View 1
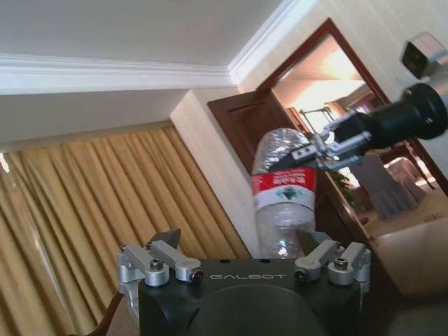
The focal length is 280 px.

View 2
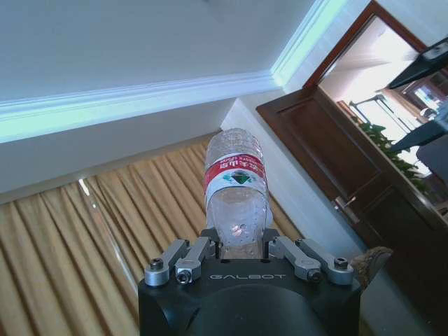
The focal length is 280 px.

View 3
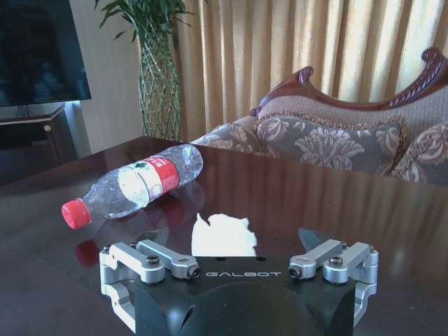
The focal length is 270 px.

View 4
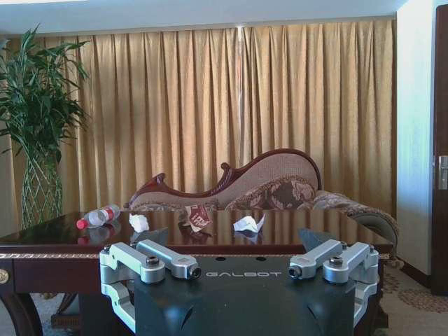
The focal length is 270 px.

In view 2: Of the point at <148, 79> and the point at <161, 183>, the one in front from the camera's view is the point at <148, 79>.
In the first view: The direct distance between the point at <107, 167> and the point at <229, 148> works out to 1.19 m.
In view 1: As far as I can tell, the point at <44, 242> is 1.99 m from the camera.
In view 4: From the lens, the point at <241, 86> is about 2.87 m away.
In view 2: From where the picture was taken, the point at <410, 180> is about 2.45 m away.
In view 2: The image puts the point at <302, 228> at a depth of 2.49 m.
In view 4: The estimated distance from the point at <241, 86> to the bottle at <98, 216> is 2.26 m.
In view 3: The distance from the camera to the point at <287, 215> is 0.35 m.
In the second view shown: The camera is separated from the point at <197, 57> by 2.23 m.
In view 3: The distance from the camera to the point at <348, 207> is 0.36 m.
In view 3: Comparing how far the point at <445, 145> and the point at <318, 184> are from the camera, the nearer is the point at <318, 184>.
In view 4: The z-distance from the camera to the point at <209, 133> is 2.91 m.
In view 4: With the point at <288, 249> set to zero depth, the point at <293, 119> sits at 2.15 m.
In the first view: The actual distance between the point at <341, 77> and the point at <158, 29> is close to 1.74 m.
